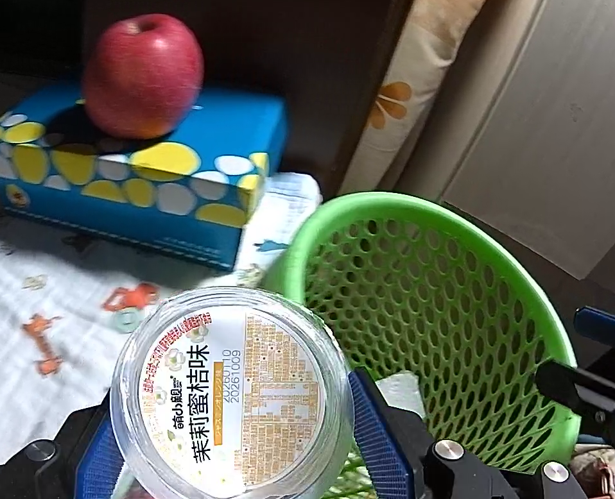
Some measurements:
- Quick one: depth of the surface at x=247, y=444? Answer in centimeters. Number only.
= 10.0
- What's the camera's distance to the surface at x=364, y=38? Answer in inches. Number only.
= 12.0
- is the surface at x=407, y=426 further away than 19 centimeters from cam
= No.
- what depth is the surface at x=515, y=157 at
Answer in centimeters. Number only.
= 56.1
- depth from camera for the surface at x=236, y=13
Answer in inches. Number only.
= 12.0
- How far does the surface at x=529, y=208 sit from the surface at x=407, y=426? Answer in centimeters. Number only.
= 64.4
